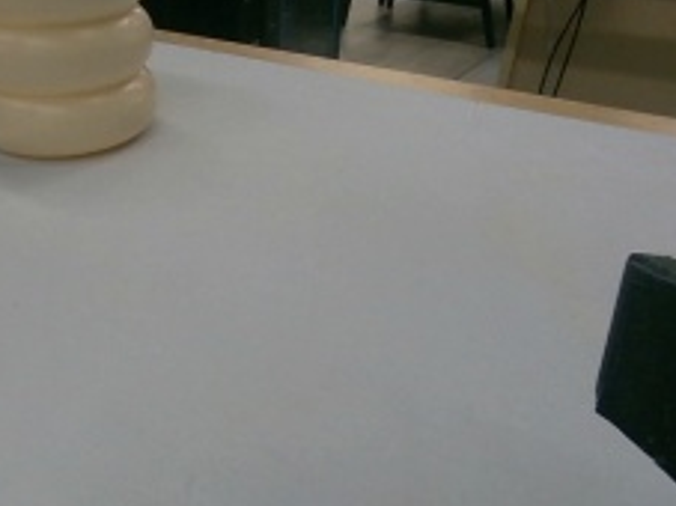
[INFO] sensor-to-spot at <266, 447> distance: 173 mm.
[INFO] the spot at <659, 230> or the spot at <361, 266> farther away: The spot at <659, 230>.
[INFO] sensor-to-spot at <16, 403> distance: 176 mm.
